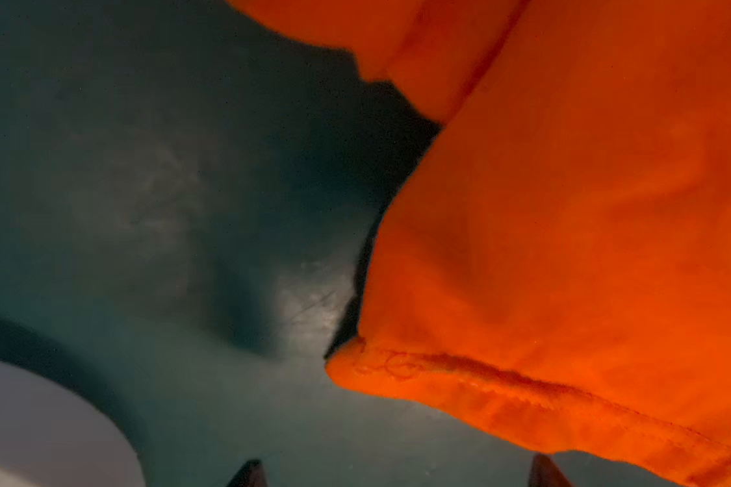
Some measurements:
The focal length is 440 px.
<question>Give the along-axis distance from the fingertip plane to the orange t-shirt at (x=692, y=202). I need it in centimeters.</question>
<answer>approx. 2.6 centimeters</answer>
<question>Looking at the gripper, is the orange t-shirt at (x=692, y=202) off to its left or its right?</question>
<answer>right</answer>
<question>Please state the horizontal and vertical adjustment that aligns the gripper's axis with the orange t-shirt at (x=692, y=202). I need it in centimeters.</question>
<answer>6.8 centimeters to the right, 4.2 centimeters up</answer>
